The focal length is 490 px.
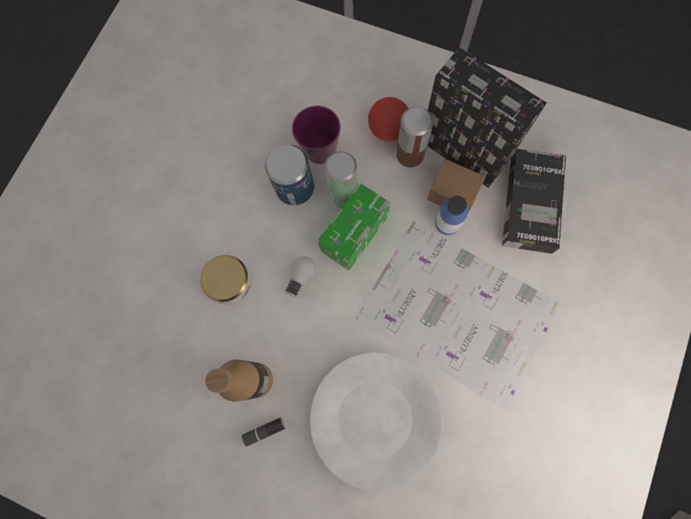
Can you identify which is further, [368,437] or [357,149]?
[357,149]

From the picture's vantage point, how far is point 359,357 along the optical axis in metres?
0.832

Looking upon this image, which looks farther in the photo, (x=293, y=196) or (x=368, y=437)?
(x=293, y=196)

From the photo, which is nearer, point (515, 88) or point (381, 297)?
point (515, 88)

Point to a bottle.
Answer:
(452,215)

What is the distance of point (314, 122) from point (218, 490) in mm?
662

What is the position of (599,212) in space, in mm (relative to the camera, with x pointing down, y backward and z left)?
(-86, -898, -465)

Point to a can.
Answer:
[225,279]

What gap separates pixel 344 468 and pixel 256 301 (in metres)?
0.319

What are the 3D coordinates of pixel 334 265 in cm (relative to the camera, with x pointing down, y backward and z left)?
(1.2, -89.4, 2.0)

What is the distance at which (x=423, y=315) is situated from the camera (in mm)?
866

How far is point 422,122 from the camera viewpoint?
80.8 cm

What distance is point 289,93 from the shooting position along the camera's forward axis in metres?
0.981

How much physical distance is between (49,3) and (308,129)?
1709 mm

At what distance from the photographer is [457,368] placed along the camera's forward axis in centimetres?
84.2

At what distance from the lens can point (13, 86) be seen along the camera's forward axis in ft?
6.153

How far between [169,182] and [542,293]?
0.723 m

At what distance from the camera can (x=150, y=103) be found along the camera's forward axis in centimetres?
98.9

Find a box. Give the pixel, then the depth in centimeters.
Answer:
[455,184], 86.6 centimeters

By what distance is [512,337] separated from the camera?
85.1 centimetres
